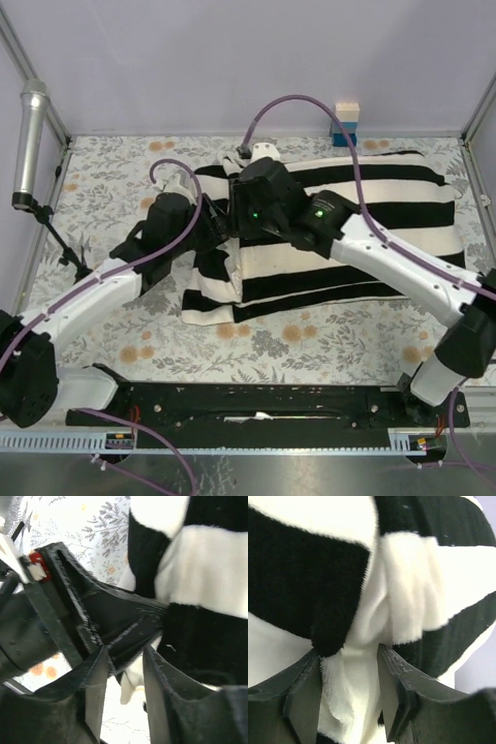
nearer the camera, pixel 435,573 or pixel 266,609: pixel 266,609
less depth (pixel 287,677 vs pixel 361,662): pixel 287,677
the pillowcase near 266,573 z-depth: 114 mm
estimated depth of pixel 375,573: 118 mm
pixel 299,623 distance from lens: 124 mm
